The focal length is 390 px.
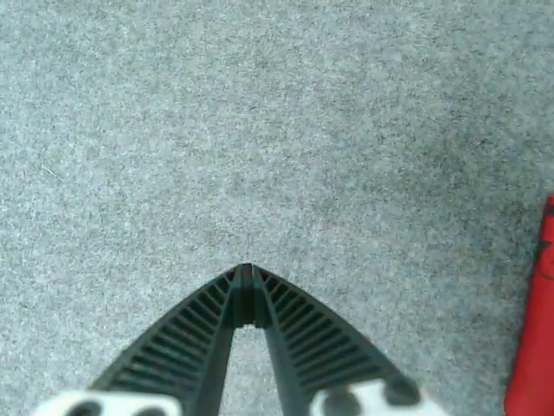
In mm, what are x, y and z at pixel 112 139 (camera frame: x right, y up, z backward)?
(-141, 60, -339)

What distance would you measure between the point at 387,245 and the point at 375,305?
0.04m

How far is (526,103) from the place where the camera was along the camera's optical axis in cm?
28.5

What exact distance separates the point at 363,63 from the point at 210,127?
0.13 m

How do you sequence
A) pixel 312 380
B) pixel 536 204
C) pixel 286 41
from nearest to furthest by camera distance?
pixel 312 380 < pixel 536 204 < pixel 286 41

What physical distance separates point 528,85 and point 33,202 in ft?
1.35

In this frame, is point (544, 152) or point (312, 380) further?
point (544, 152)

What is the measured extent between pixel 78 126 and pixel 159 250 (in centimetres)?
13.5

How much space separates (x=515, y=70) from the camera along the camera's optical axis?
0.29 meters

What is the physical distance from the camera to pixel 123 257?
0.33 meters

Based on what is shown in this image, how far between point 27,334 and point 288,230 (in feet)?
0.79

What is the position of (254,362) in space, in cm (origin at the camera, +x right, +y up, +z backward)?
(-1.6, -11.8, -30.0)

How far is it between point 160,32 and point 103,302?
235mm

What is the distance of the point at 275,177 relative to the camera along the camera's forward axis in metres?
0.31

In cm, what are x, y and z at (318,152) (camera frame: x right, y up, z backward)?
(3.4, 4.4, -30.5)

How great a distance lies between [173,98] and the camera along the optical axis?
1.094 ft

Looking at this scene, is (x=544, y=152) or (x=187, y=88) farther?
(x=187, y=88)

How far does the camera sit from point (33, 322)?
33.4 cm

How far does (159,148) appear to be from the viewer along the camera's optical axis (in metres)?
0.33

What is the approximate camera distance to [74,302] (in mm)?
331

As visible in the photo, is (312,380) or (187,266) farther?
(187,266)

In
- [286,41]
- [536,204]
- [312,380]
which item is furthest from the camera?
[286,41]

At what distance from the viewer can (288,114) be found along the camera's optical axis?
1.031ft
